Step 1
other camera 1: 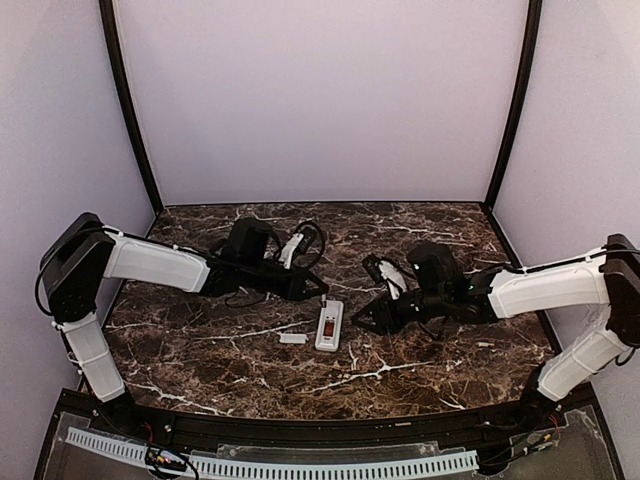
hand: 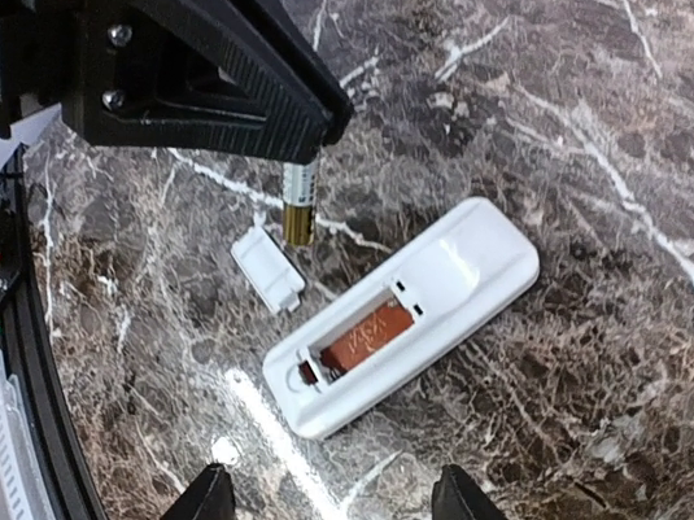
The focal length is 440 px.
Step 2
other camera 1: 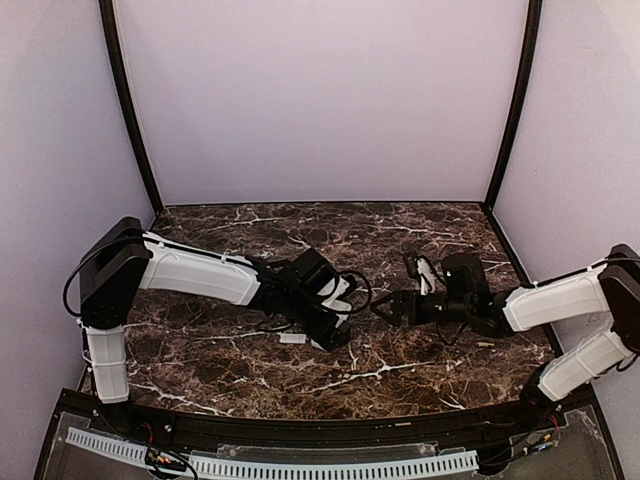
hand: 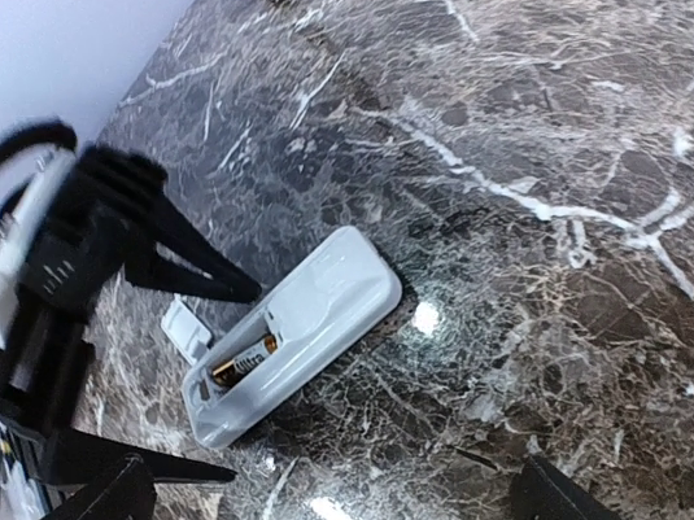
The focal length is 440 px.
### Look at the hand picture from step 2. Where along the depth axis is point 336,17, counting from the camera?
13.0 inches.

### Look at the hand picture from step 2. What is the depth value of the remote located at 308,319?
7.7 inches.

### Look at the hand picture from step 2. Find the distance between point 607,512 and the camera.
2.5 inches.

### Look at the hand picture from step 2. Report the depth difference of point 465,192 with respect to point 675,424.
3.3 inches.

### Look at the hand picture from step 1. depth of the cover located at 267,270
9.6 inches.

